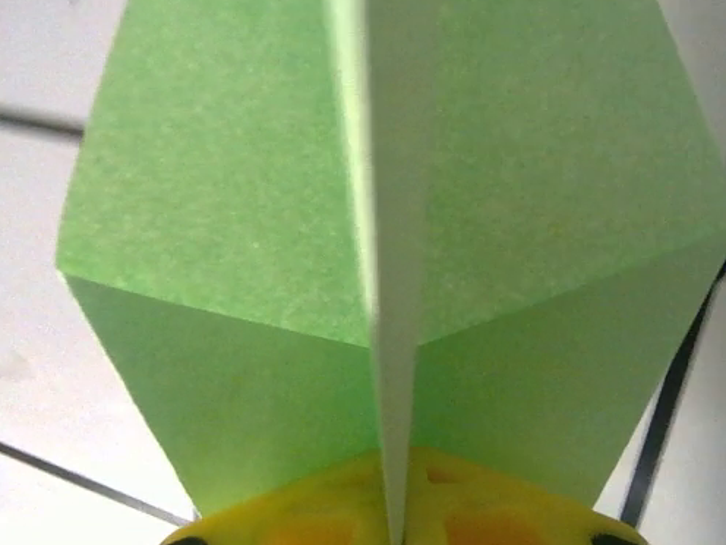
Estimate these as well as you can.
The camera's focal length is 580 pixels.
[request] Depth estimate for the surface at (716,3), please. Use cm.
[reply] 8.8
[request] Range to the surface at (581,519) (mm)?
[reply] 66
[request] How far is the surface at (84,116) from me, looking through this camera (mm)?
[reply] 138
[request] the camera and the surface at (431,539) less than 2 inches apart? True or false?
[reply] False
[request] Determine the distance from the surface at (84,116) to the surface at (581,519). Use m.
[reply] 0.134
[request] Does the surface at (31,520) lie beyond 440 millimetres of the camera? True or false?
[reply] False
